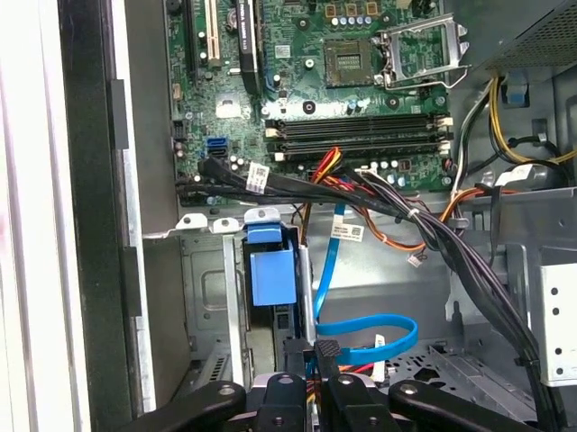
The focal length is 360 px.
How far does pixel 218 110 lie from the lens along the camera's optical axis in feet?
1.02

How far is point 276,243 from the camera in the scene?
0.18m

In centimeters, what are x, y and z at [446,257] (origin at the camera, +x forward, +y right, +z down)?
(24.5, 11.0, 2.6)

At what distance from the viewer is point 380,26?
1.038 feet

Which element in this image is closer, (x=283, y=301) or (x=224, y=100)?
(x=283, y=301)

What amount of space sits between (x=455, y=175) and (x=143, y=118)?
0.26 meters

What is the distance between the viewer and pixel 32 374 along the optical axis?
1.076 feet

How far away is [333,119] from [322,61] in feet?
0.18

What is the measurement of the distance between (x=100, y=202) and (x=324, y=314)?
9.13 inches

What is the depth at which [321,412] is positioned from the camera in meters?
0.12

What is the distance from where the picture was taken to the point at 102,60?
0.16m

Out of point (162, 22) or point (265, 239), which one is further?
point (162, 22)

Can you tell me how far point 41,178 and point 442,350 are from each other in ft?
1.32

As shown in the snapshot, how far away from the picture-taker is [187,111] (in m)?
0.31

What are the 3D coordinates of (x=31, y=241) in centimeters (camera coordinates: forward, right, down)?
(32.7, -23.6, 2.0)

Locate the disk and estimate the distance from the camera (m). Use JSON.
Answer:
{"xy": [270, 270], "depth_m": 0.174}

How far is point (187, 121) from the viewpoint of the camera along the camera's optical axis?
1.016ft

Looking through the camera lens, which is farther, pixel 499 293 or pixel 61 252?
pixel 61 252
